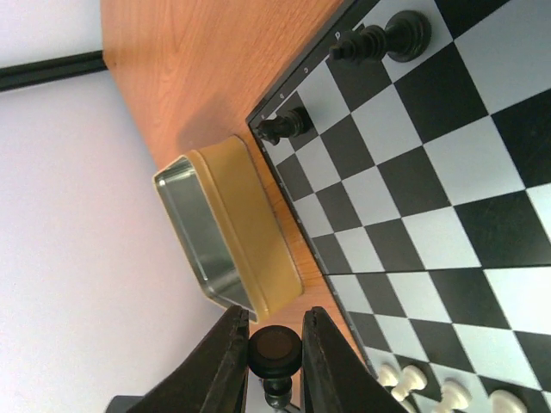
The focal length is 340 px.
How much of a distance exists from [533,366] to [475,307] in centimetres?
3.2

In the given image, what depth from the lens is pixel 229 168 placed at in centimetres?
31.3

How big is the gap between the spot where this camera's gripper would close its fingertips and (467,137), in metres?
0.107

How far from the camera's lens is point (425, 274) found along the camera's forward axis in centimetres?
18.4

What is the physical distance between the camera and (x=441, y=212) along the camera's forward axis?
161mm

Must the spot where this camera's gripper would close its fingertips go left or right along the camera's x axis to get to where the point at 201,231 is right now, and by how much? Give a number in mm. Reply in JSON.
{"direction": "left", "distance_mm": 106}

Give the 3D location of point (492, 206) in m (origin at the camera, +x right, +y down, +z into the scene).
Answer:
(0.091, 0.000, 0.140)

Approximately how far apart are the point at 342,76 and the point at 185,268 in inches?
22.55

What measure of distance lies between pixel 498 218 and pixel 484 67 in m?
0.061

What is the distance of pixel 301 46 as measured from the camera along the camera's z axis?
215mm

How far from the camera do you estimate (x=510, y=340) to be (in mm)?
158

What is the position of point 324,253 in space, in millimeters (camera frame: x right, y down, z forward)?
(38, 37, 259)

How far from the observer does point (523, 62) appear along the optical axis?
11.2 centimetres

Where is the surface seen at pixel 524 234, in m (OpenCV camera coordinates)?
(0.101, 0.012, 0.134)

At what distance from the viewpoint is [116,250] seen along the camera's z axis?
630 millimetres

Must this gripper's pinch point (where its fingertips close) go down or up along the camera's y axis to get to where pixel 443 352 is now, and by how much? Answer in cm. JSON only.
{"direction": "down", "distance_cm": 5.4}

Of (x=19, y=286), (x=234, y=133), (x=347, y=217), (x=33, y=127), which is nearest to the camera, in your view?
(x=347, y=217)

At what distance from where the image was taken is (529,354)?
6.03 inches

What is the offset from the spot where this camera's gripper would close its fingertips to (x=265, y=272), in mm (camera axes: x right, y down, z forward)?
(-11, 32, 228)

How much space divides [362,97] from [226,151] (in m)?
0.169

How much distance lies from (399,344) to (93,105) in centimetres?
69.6

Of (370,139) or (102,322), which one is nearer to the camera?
(370,139)

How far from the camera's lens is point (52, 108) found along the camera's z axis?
639mm

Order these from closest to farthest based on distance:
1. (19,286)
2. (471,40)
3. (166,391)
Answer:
1. (166,391)
2. (471,40)
3. (19,286)

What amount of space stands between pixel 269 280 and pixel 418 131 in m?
0.214

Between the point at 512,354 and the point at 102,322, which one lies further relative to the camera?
the point at 102,322

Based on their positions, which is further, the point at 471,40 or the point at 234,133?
the point at 234,133
